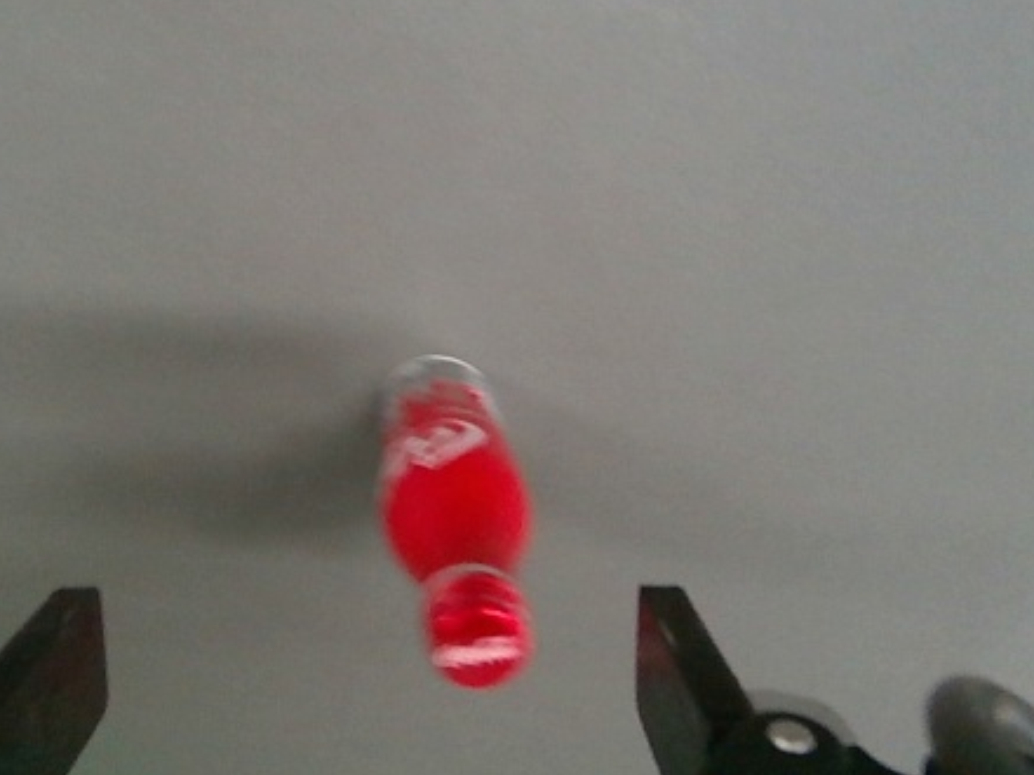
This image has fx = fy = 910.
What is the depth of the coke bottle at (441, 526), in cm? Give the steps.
Real size ~ 4.8 cm
Opposite edges: (392, 543), (528, 498)
Size in pixels = sqrt((528 - 392)**2 + (543 - 498)**2) = 143 px
Depth = focal length * real size / size in pixels = 910 * 4.8 / 143 = 30.5 cm
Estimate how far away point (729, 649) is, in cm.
45.9
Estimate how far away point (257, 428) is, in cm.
41.3
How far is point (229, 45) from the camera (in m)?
0.374
